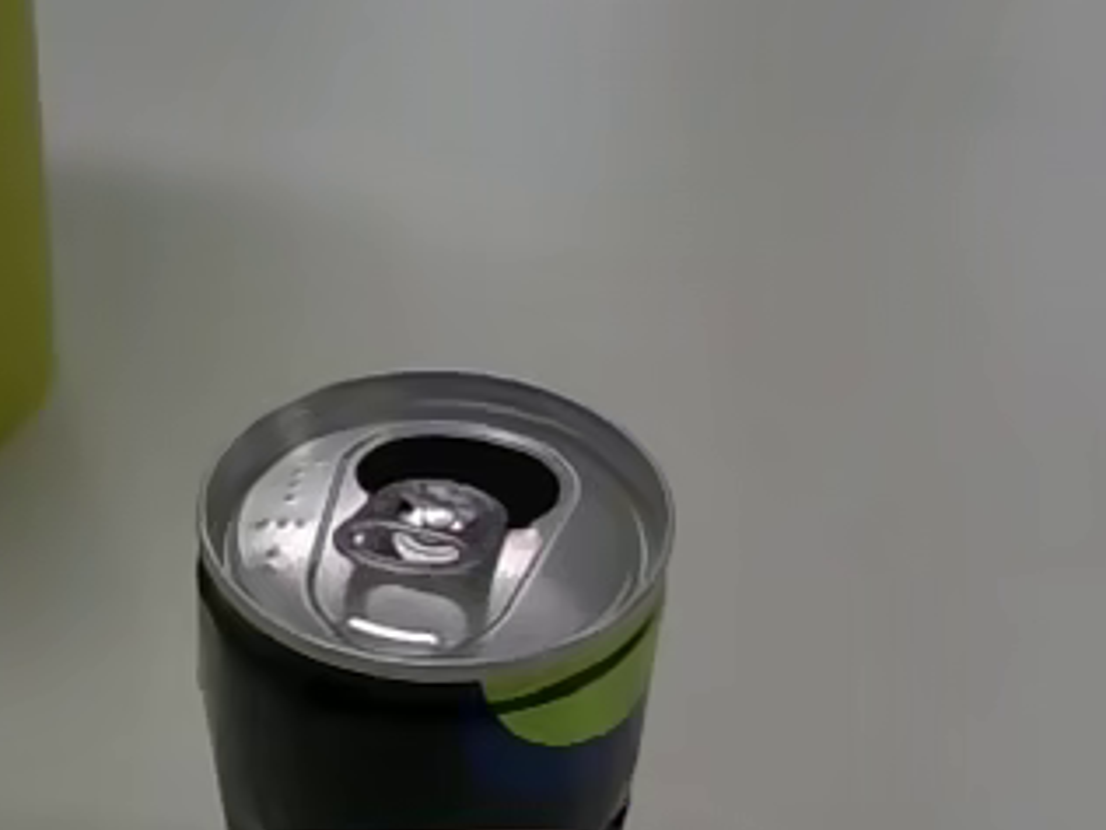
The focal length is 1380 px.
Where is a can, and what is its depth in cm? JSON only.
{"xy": [421, 674], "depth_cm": 13.1}
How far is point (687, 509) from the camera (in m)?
0.32
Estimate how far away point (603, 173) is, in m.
0.45
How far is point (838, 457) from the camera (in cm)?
33.7
